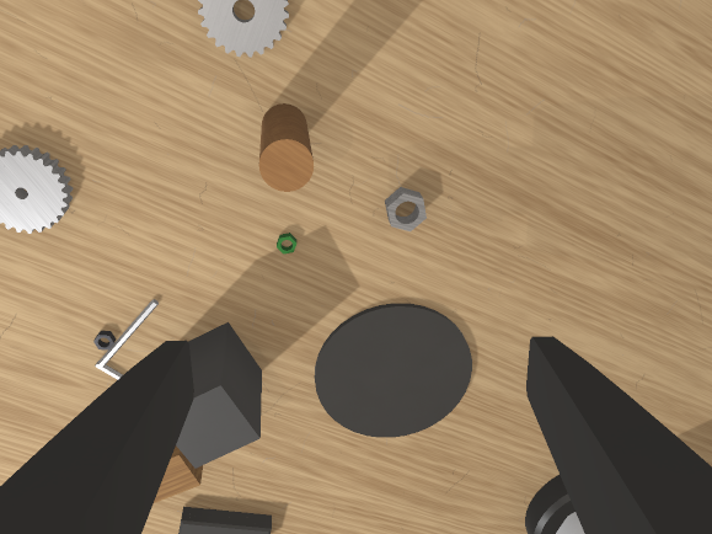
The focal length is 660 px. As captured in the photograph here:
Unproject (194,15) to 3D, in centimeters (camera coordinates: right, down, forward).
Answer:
(-7.4, -11.5, 30.2)

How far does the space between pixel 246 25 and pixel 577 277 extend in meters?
0.23

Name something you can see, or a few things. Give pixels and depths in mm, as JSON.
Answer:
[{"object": "gear", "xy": [225, 16], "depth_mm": 295}, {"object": "coaster", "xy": [392, 370], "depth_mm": 399}, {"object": "block", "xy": [221, 398], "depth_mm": 327}, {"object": "hex key", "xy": [123, 340], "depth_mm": 370}, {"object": "cylinder", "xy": [285, 149], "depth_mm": 270}, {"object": "nut", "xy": [410, 219], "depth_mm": 354}]

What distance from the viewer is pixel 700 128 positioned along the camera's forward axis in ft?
1.17

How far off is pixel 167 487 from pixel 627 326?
294mm

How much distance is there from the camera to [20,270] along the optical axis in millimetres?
348

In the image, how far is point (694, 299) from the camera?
0.41 meters

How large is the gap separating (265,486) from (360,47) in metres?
0.28

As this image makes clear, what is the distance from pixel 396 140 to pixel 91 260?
0.565 feet

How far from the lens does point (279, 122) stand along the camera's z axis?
0.29 metres

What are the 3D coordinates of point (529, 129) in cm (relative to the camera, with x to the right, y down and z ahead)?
(9.0, -7.1, 34.5)

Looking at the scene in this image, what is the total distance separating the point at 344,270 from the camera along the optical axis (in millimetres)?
370

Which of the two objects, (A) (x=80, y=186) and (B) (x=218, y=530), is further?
(B) (x=218, y=530)

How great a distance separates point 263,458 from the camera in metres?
0.42

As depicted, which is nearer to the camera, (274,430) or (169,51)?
(169,51)

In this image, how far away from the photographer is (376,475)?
17.34 inches

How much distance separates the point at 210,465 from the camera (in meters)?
0.42

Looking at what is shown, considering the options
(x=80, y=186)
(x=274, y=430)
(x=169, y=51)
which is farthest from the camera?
(x=274, y=430)
